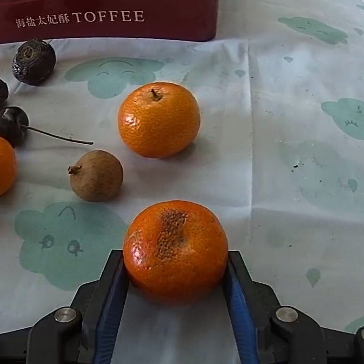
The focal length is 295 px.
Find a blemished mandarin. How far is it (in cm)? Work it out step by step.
Pixel: (175, 249)
Edge pixels: (123, 251), (228, 251)
Span in the image = 228 - 123 = 105 px
Real span ≈ 3.9 cm
Distance from the camera = focal length × real span / span in the image = 295 × 3.9 / 105 = 11.0 cm
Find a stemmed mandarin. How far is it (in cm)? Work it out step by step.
Pixel: (158, 119)
Edge pixels: (117, 120), (200, 120)
Span in the image = 200 - 117 = 83 px
Real span ≈ 4.1 cm
Distance from the camera = focal length × real span / span in the image = 295 × 4.1 / 83 = 14.6 cm
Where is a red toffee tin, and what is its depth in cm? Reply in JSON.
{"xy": [100, 16], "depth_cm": 20.5}
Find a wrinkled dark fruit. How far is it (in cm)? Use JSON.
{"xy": [34, 61], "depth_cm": 18.1}
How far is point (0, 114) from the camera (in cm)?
15.2
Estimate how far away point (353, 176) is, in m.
0.15
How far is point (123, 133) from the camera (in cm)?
14.4
